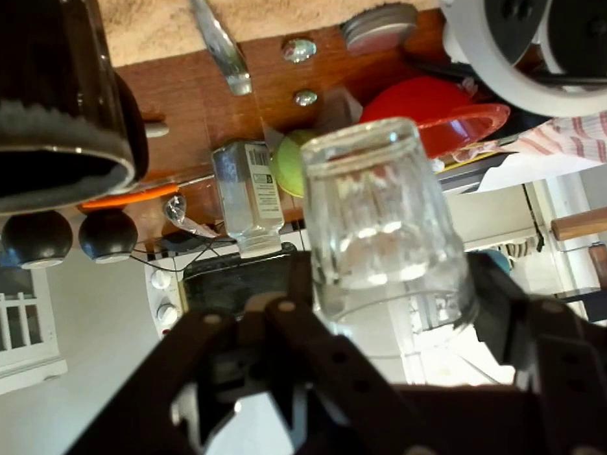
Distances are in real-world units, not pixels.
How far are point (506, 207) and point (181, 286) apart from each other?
277.5 centimetres

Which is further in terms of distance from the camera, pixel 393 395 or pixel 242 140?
pixel 242 140

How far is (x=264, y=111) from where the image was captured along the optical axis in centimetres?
38.0

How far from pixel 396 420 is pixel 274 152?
37.7cm

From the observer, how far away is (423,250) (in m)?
0.14

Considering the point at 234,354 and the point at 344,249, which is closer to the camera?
the point at 234,354

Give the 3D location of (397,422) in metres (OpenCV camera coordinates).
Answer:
(0.015, 0.031, 0.075)

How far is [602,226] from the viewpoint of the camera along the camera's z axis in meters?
0.80

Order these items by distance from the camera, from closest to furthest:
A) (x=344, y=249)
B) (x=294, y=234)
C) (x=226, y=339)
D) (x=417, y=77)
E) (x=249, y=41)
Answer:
(x=226, y=339) < (x=344, y=249) < (x=249, y=41) < (x=417, y=77) < (x=294, y=234)

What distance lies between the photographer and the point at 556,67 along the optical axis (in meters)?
0.25

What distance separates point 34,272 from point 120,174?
2.40 m

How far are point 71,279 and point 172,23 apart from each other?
2.36m

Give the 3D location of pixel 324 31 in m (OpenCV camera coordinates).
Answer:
(0.012, -0.113, 0.274)

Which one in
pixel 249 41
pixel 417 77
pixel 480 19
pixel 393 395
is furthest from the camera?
pixel 417 77

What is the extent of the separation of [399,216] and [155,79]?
21.0cm

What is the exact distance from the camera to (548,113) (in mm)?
209

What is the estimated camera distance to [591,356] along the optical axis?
9.6 cm

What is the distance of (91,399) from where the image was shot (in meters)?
2.22

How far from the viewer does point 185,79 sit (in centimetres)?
29.7

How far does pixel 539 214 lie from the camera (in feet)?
10.48

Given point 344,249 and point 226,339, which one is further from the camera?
point 344,249

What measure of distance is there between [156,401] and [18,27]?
4.01 inches

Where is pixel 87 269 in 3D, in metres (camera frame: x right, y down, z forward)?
(-1.050, 0.203, 2.301)
